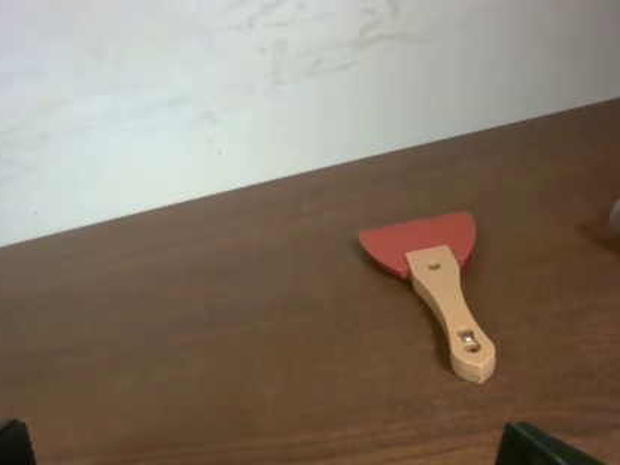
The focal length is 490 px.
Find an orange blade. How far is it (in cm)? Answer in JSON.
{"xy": [447, 230], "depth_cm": 42.6}
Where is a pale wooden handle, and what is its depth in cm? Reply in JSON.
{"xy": [434, 267], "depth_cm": 37.3}
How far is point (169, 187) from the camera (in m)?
0.64
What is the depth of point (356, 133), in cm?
60.3
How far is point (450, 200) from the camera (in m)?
0.48
